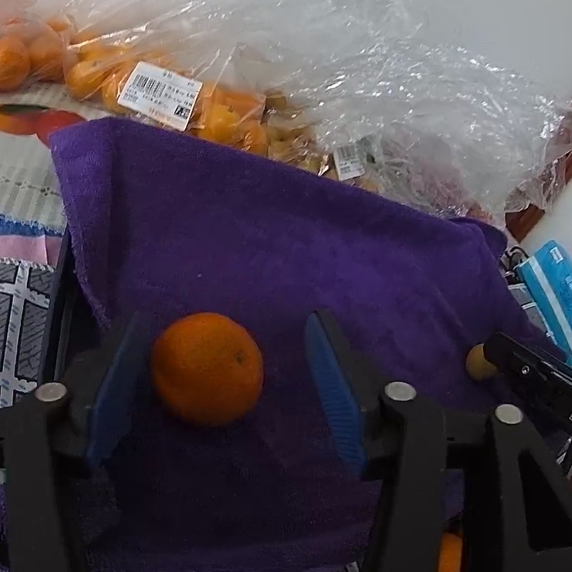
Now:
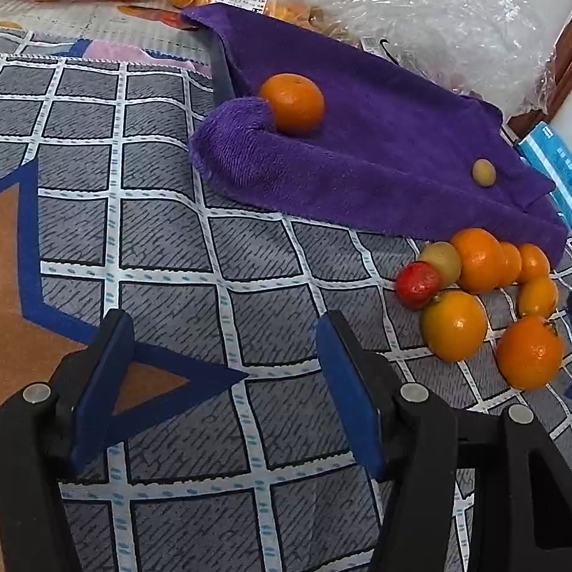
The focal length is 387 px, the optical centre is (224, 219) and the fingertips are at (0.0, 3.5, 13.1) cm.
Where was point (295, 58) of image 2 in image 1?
[224, 203]
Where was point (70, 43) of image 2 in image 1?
out of view
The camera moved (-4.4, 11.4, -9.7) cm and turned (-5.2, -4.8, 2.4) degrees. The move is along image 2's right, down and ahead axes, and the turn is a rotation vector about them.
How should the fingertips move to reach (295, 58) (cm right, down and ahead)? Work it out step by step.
Match in image 1: (224, 203)
Lens distortion: too large to triangulate
Depth: about 31.7 cm
Right of the camera: about 6.3 cm
Down from the camera: about -14.2 cm
Offset = (right, down, depth) - fingertips = (6.3, -14.2, 31.7) - (0.0, 3.5, 13.1) = (6.3, -17.7, 18.6) cm
Between the fingers? no
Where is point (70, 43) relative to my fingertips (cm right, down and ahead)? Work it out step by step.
Match in image 1: out of view, so can't triangulate
Depth: about 24.2 cm
Right of the camera: about -11.1 cm
Down from the camera: about -12.6 cm
Offset = (right, down, depth) - fingertips = (-11.1, -12.6, 24.2) - (0.0, 3.5, 13.1) = (-11.1, -16.1, 11.1) cm
Between the fingers? no
